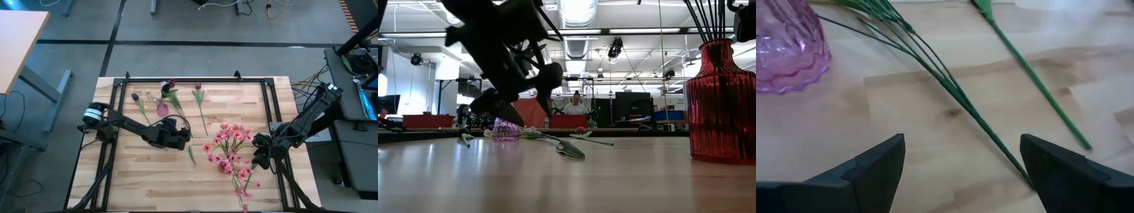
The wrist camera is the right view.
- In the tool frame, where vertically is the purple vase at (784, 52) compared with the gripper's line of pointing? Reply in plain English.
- 4.8 cm up in the tool frame.
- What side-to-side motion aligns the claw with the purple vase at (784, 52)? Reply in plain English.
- About 11.2 cm left, I think.
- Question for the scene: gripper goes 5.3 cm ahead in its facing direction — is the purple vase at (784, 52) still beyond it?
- no
